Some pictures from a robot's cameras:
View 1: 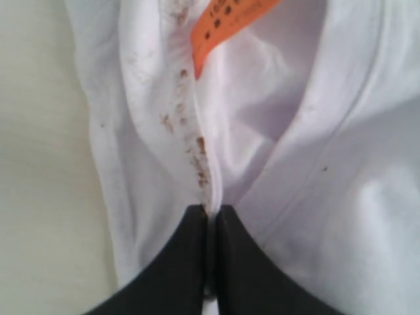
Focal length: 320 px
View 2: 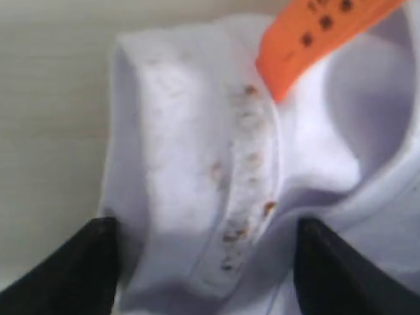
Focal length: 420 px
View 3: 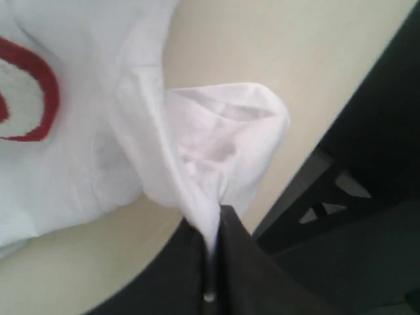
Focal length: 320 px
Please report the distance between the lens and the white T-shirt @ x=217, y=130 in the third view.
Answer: The white T-shirt @ x=217, y=130 in the third view sits about 23.6 centimetres away.
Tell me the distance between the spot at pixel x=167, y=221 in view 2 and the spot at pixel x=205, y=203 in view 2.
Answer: About 1.0 centimetres, straight-line.
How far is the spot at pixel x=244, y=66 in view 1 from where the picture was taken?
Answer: It's about 14.0 centimetres away.
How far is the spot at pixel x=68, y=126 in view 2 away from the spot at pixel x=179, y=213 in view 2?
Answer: Estimated: 4.1 centimetres.
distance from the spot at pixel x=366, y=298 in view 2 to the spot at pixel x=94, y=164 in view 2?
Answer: I'd say 7.7 centimetres.
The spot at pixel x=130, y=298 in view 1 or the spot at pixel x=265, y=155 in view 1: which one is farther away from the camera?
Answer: The spot at pixel x=265, y=155 in view 1 sits farther back.
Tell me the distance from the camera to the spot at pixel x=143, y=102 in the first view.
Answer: It's roughly 13.1 centimetres from the lens.
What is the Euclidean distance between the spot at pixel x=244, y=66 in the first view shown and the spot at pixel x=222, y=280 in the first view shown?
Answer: Best guess: 8.8 centimetres.
